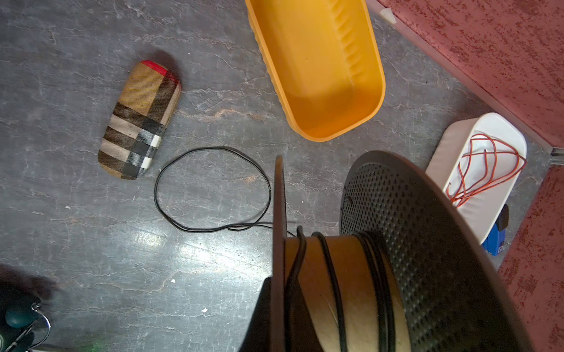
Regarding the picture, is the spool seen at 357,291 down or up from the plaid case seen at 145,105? down
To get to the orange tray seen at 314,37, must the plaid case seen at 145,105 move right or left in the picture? right
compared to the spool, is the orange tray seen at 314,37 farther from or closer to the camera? farther
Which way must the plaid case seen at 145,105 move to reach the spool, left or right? right
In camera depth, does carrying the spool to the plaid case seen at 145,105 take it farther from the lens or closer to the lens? farther
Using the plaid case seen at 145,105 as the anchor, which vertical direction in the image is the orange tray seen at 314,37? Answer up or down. up
